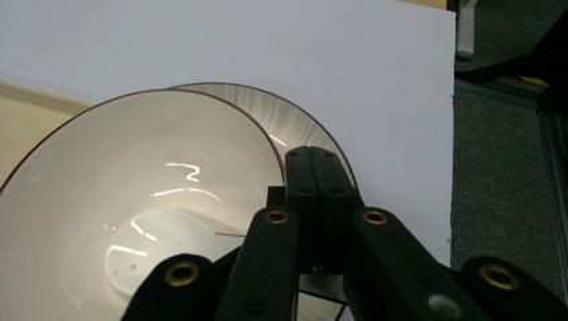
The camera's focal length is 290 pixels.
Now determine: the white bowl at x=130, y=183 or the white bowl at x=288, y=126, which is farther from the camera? white bowl at x=288, y=126
